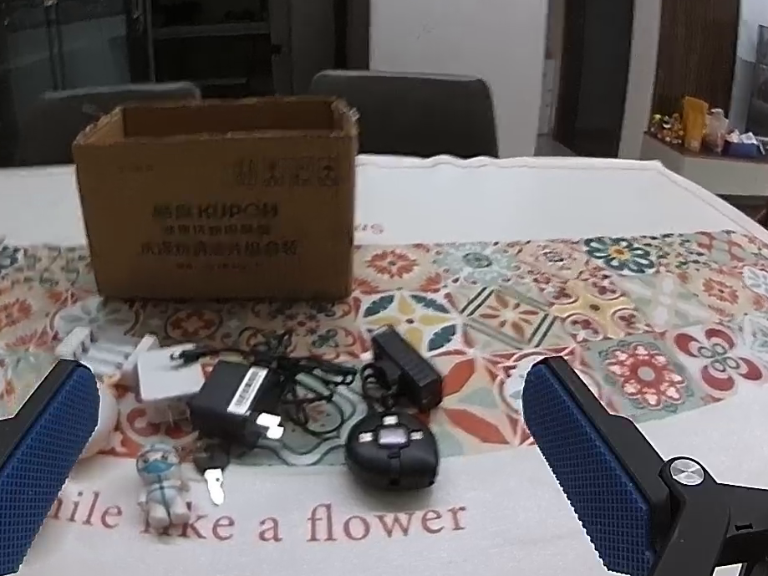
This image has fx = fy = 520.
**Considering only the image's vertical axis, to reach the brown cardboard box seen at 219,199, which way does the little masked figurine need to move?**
Up

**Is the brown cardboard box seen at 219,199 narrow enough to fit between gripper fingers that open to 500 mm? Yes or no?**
Yes

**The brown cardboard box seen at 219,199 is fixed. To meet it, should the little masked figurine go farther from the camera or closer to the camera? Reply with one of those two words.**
Farther

